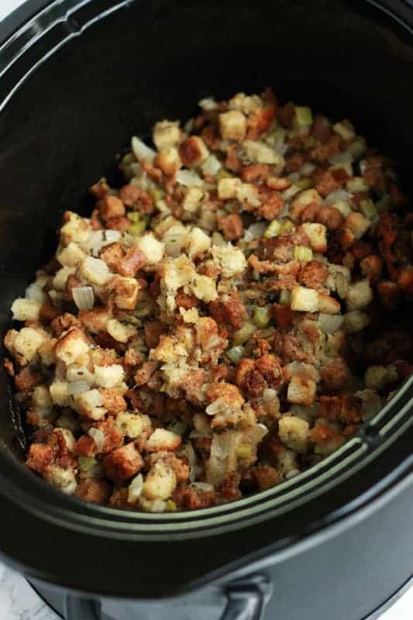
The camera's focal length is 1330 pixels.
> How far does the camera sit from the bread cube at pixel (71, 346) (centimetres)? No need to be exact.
63
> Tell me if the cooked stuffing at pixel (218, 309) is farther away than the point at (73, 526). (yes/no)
yes
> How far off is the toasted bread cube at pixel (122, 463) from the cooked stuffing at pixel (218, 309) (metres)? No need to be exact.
0.09
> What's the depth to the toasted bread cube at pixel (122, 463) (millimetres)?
604
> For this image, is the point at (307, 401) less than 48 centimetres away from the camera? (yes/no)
no
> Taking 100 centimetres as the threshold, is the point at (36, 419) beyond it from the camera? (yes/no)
no
